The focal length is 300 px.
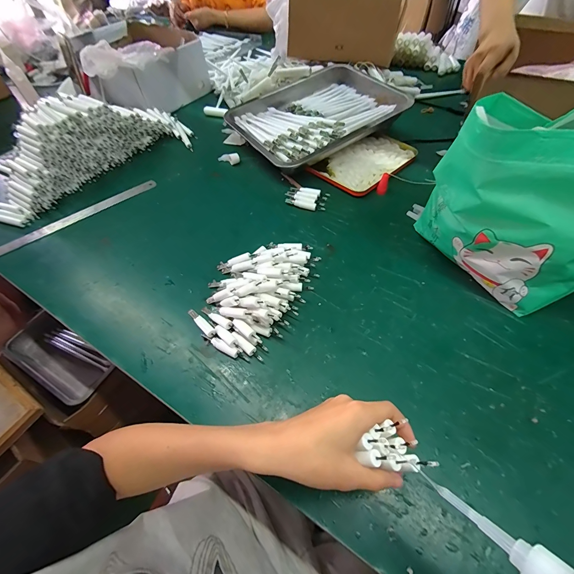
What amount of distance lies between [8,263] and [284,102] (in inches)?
26.74

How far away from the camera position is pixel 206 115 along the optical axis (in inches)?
31.56

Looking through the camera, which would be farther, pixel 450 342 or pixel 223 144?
pixel 223 144

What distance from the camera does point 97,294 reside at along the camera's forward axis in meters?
0.475

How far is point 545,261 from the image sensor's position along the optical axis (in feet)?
1.126

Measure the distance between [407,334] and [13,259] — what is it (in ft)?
2.240

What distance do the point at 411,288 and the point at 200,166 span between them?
1.721 feet

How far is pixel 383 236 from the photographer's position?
51.1cm

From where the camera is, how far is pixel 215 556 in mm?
391

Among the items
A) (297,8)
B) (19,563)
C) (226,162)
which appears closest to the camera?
(19,563)

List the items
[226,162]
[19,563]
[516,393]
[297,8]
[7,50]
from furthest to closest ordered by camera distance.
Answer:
1. [7,50]
2. [297,8]
3. [226,162]
4. [516,393]
5. [19,563]

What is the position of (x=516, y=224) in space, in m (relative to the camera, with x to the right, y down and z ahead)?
(0.255, -0.069, 0.329)

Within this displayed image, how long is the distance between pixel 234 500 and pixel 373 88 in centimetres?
92.8

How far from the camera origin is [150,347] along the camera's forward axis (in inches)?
16.10

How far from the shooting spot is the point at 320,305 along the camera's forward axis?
43.6 cm

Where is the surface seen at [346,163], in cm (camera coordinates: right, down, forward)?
(12.6, -26.2, 62.6)

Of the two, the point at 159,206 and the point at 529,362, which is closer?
the point at 529,362

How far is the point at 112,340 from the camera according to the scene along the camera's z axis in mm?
420

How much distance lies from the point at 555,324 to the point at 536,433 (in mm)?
157

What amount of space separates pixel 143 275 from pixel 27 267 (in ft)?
0.734

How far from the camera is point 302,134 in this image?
1.986ft

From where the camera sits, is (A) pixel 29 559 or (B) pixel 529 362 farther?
(B) pixel 529 362

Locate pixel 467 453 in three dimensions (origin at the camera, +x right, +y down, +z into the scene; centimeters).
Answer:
(19.4, 17.9, 31.8)
